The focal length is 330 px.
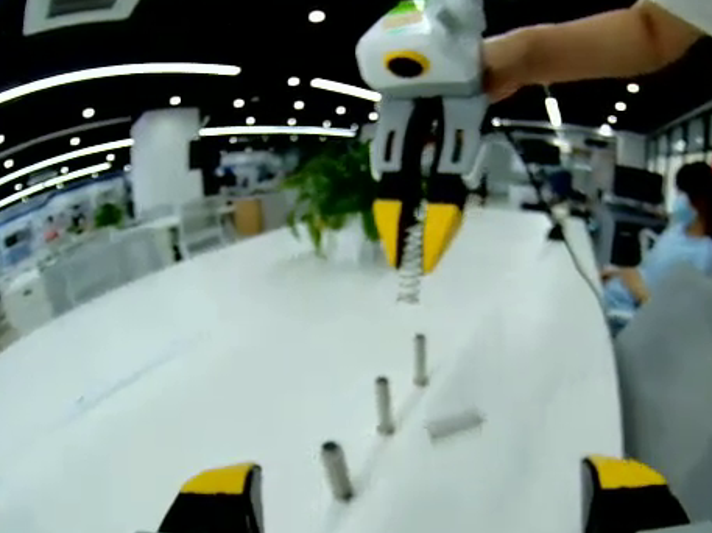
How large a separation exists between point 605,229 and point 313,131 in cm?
533.0

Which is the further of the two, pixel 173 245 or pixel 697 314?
pixel 173 245

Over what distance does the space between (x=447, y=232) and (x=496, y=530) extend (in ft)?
0.677

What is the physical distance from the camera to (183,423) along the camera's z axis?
0.951 feet

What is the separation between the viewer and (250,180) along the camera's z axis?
575.6cm

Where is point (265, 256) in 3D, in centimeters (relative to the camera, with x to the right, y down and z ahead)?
(-26.7, -3.4, 95.2)

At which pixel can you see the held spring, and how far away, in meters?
[410,278], 0.221 meters

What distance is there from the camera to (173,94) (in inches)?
169.77

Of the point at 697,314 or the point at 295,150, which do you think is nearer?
the point at 697,314

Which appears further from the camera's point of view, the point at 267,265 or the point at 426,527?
the point at 267,265

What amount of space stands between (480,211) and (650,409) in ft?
4.956

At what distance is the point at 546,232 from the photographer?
1.068m

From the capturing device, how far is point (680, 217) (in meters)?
0.704

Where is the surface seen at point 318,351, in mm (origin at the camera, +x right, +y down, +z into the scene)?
(-50, 108, 416)

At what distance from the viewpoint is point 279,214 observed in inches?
175.24

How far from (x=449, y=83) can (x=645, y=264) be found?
1173 millimetres

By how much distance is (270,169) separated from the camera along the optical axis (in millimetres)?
5921

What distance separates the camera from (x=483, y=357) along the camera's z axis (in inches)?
14.35
